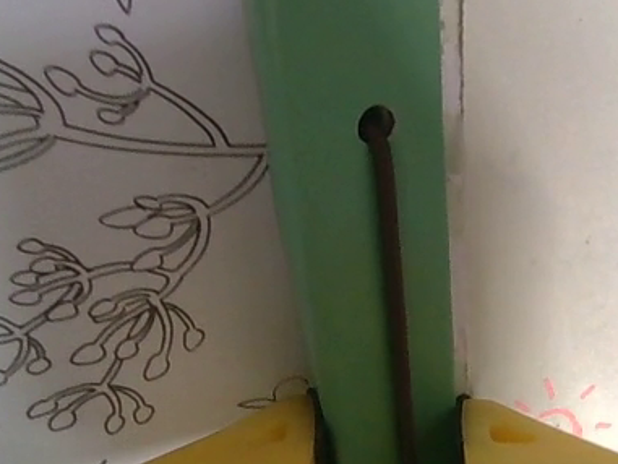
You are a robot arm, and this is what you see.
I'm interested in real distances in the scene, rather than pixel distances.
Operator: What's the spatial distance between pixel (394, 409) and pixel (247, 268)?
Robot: 28 millimeters
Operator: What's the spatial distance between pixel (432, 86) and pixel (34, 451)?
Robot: 74 millimeters
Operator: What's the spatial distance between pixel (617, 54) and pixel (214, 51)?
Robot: 51 millimeters
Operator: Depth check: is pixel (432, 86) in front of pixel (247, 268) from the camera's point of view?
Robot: yes
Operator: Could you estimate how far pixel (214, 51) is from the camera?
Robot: 79 millimeters
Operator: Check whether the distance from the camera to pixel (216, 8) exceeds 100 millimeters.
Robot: no
